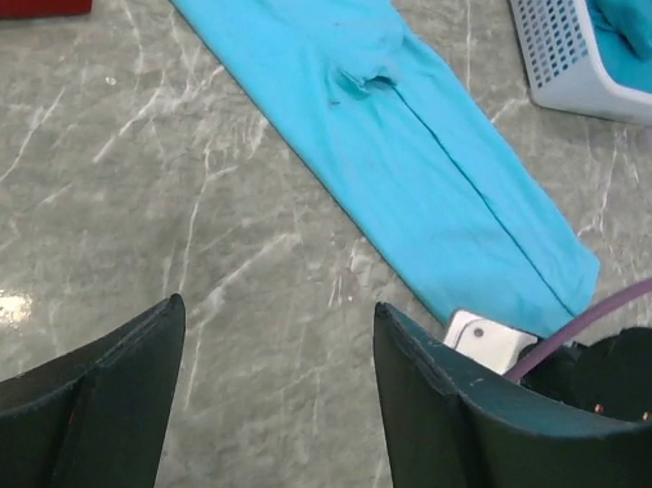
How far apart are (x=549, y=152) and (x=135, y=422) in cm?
64.8

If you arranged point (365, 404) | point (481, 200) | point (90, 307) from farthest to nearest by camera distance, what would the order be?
point (481, 200), point (365, 404), point (90, 307)

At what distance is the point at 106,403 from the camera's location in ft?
0.292

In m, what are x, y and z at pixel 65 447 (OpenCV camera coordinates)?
(-0.040, 0.031, 0.074)

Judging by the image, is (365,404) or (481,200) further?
(481,200)

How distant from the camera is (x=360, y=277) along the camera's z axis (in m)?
0.447

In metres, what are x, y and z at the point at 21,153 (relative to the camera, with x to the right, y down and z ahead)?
(-0.203, -0.060, 0.323)

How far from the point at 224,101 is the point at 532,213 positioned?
14.86 inches

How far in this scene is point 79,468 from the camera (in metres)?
0.078

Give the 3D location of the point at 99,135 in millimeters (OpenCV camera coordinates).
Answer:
(-163, -78, 354)

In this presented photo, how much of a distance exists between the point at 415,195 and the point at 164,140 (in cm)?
24.3

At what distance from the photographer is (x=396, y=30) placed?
53.5 centimetres

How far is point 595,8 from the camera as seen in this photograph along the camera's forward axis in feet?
2.236

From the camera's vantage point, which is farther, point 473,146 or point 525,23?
point 525,23

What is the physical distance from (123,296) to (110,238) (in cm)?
4.1

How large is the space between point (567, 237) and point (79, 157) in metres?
0.533

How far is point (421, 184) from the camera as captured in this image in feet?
1.670

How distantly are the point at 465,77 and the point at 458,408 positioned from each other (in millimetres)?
577

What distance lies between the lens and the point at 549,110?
0.670 metres

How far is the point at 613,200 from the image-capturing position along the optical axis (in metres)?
0.703

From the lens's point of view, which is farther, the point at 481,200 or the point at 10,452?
the point at 481,200

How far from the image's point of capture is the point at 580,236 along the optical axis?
641 millimetres

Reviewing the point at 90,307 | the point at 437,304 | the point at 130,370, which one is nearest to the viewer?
the point at 130,370
